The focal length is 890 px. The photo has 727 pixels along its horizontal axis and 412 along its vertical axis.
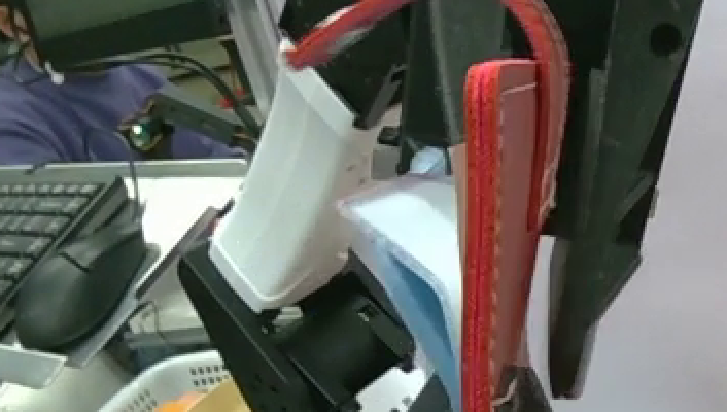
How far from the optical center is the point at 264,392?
514 mm

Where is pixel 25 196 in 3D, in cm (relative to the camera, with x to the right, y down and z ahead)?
(-24.4, -0.5, 71.4)

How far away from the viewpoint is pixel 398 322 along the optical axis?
52.3cm

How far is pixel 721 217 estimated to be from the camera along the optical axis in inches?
25.69

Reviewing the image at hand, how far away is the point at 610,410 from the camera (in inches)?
29.82

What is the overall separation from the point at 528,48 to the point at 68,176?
582mm

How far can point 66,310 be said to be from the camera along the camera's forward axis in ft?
1.816

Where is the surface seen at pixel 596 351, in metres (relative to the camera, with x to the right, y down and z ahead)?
(0.202, 0.126, 0.740)

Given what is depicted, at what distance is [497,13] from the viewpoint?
19.6cm

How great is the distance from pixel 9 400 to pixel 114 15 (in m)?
1.046

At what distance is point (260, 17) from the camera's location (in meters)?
0.711

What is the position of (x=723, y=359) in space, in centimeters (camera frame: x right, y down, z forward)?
(30.0, 12.7, 69.4)

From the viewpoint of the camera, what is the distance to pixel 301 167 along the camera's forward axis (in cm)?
42.9

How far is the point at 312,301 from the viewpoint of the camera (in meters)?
0.520

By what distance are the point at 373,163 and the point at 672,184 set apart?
0.341 m

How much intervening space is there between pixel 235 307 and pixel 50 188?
265 millimetres
